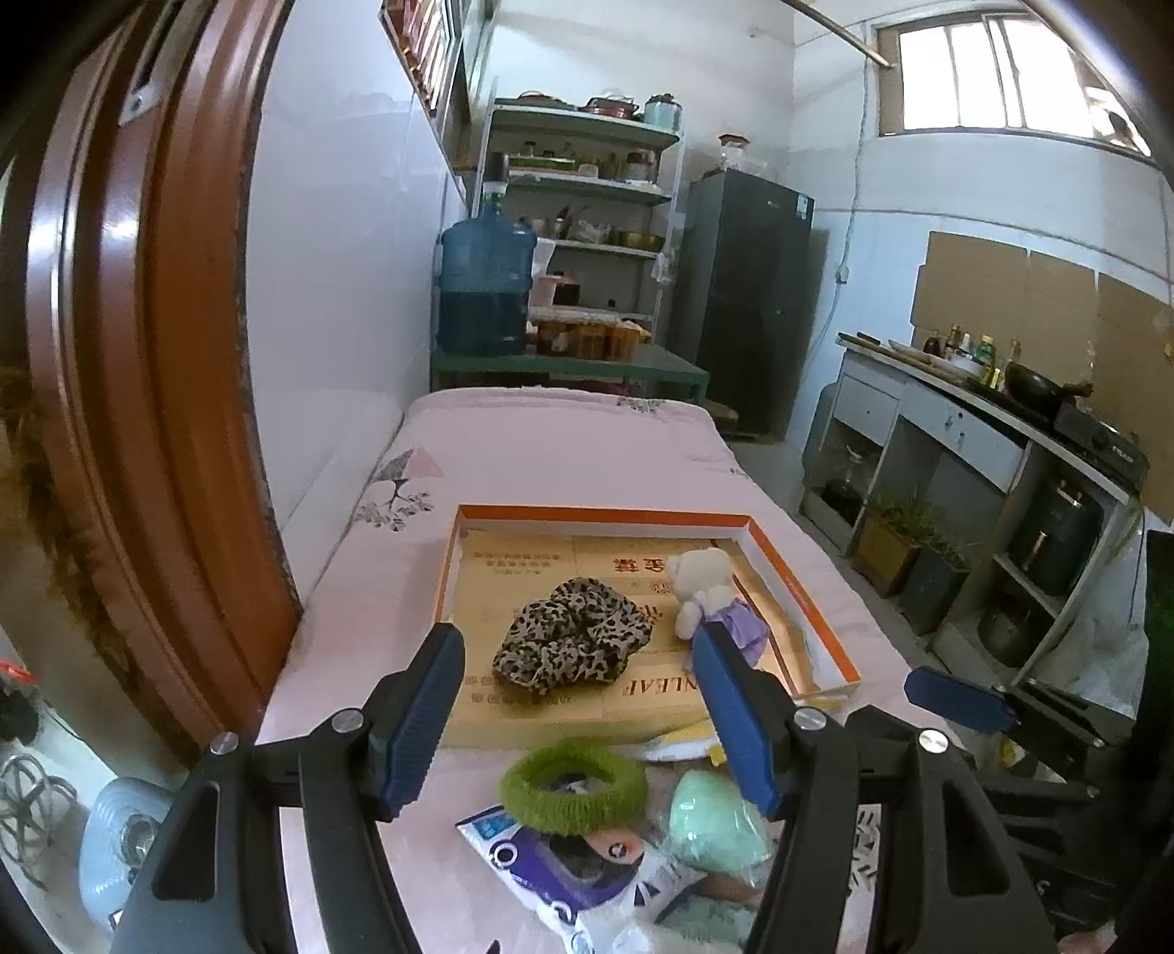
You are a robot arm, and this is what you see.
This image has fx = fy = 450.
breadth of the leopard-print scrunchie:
3.4 inches
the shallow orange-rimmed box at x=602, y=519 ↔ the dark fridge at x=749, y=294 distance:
84.6 inches
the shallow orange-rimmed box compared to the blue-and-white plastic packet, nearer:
the blue-and-white plastic packet
